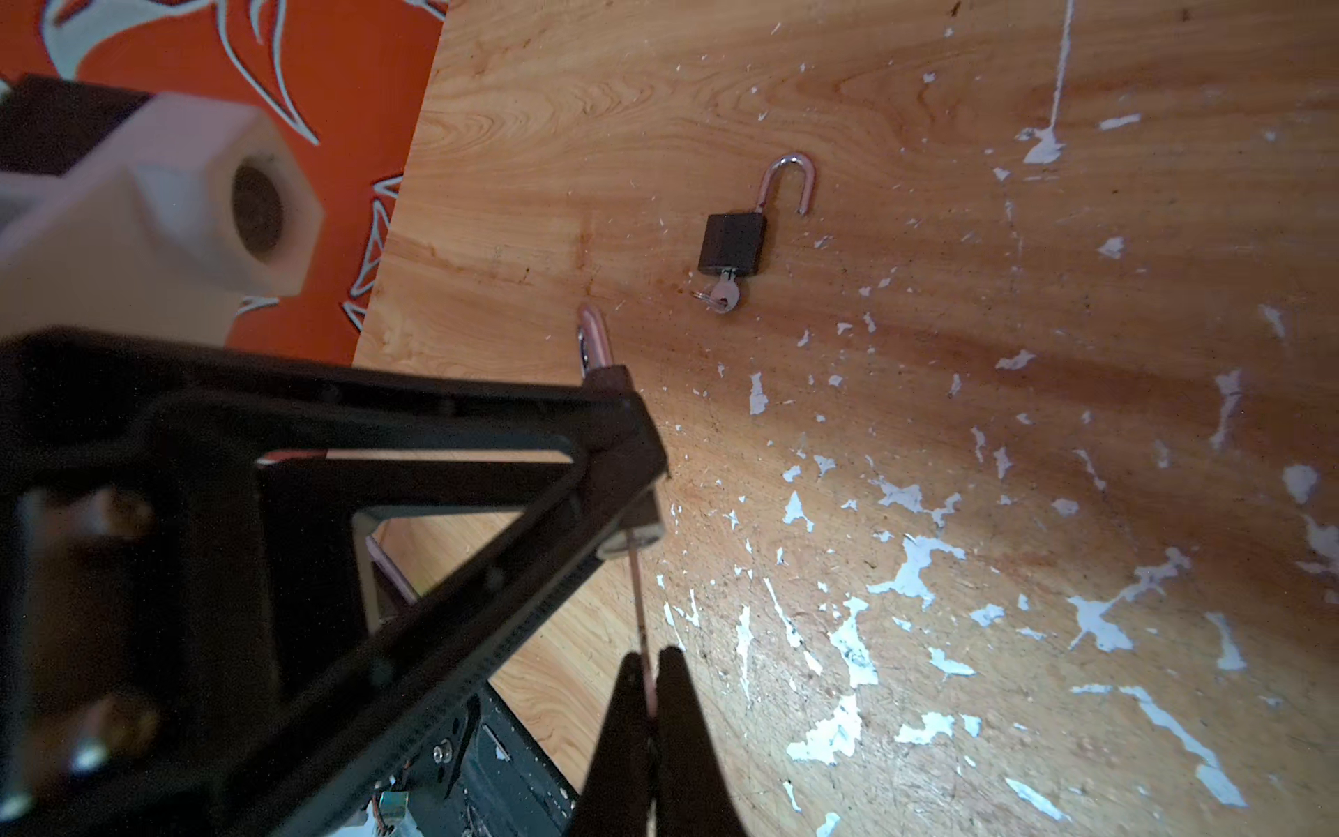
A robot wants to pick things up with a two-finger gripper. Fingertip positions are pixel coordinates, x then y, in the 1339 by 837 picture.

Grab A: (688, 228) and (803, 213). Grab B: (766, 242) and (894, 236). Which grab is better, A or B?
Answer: A

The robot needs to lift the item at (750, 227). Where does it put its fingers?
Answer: [[690, 266], [780, 266]]

